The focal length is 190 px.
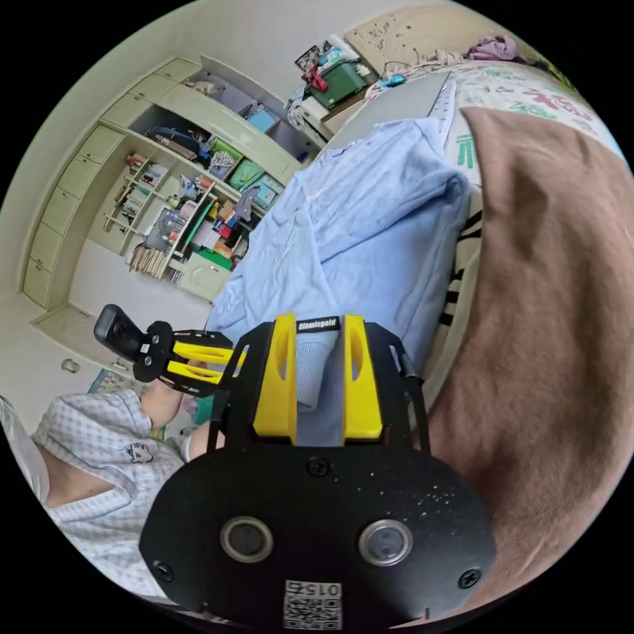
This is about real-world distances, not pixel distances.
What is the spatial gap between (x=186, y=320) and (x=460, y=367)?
4.454 metres

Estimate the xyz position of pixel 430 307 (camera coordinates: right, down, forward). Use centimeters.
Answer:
(13.7, -1.2, 20.8)

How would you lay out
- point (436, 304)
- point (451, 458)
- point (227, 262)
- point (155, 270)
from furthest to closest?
1. point (227, 262)
2. point (155, 270)
3. point (436, 304)
4. point (451, 458)

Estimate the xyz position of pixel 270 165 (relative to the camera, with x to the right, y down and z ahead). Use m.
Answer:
(-0.828, -2.687, 2.739)

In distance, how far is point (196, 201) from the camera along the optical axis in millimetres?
2510

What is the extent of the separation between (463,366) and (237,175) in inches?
150.09

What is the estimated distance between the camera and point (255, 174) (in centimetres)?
271.5

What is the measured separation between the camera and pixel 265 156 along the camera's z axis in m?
2.624

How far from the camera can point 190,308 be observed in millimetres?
3477

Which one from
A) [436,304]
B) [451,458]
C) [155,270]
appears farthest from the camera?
[155,270]

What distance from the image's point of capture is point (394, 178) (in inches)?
13.47

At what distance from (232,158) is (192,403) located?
3684mm

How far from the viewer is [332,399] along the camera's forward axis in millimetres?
230

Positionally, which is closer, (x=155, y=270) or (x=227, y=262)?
(x=155, y=270)

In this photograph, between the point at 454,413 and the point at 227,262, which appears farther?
the point at 227,262

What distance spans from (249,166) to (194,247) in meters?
1.705

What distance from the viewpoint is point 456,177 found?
21.0 centimetres

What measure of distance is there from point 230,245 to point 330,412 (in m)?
3.816

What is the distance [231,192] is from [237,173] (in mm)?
422

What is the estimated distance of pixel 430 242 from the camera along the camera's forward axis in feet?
0.775

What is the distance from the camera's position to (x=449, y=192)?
23.1cm

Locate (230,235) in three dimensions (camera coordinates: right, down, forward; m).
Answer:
(-1.638, -1.553, 3.263)

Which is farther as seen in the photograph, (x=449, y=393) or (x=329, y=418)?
(x=329, y=418)
